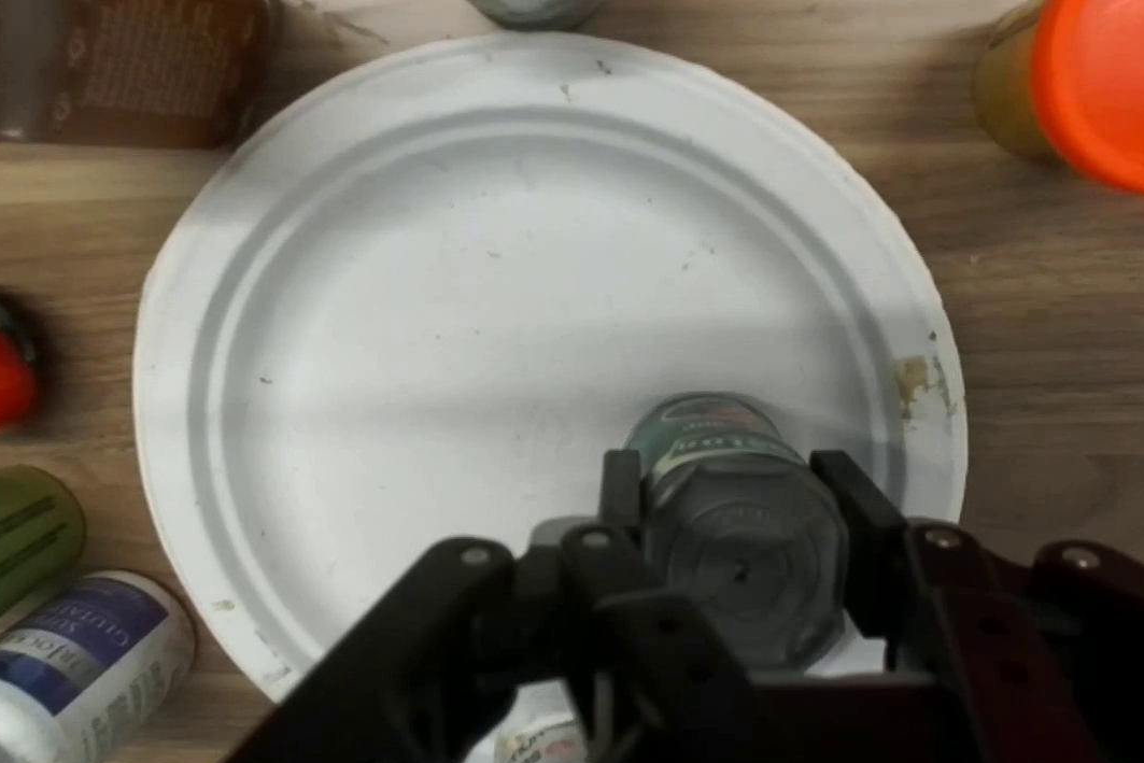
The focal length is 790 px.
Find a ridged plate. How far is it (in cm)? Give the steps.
Location: (474, 302)
Edge pixels: (136, 430), (902, 226)
Span in the image = sqrt((902 - 136)^2 + (430 - 226)^2) = 793 px
Actual span: about 20.5 cm
Depth = focal length * actual span / span in the image = 790 * 20.5 / 793 = 20.4 cm
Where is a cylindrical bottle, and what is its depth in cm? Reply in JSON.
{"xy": [742, 576], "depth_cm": 14.8}
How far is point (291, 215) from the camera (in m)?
0.197
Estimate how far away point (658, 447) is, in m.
0.173
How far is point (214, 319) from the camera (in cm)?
20.7
